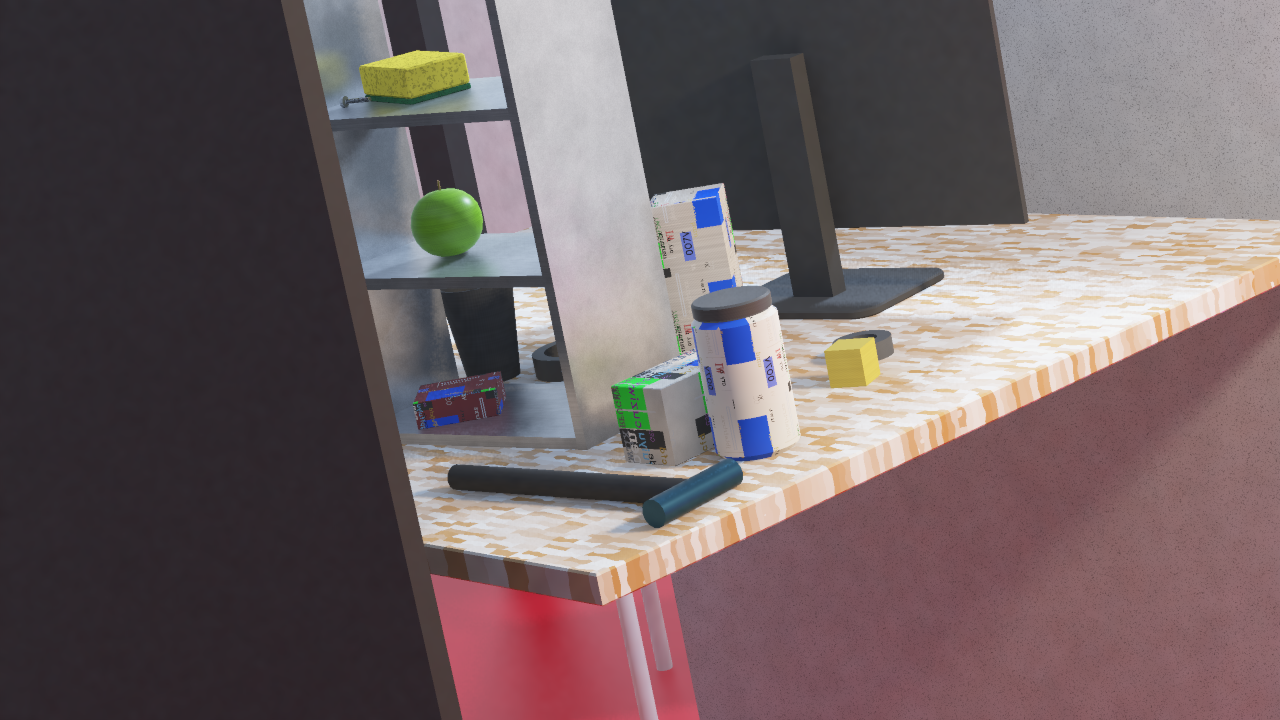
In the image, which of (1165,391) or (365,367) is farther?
(1165,391)

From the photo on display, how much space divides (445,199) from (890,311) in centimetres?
51.8

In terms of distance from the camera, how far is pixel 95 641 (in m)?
2.797

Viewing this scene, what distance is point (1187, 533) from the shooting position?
11.433ft

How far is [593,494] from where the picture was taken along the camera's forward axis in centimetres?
269.2

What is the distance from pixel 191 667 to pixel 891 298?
928 mm

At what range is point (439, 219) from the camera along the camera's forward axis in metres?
2.984

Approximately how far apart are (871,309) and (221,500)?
0.899 metres

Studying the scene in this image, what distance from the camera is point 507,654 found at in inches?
206.71

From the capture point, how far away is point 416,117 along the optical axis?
288.2cm

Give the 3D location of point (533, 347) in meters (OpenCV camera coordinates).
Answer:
(-0.121, -0.014, 3.342)

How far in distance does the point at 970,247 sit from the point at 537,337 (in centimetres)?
51.0

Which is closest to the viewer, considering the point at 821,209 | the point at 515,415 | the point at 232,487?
the point at 232,487

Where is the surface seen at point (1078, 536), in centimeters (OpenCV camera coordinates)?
(53.9, 21.7, 362.0)

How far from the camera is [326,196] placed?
2.279 metres

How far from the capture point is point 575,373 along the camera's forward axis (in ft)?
9.400

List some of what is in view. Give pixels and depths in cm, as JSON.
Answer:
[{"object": "box", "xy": [664, 413], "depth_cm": 275.2}, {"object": "block", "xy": [852, 362], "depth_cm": 290.7}]

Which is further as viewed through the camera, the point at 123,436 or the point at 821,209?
the point at 821,209
